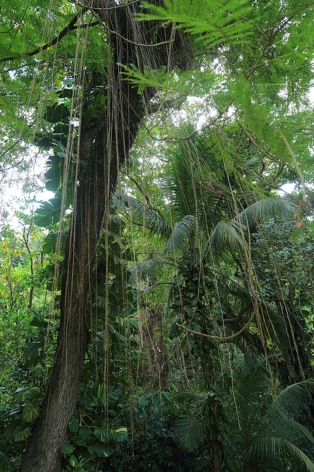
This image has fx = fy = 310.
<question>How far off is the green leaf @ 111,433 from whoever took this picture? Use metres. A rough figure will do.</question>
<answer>About 4.12 m.</answer>
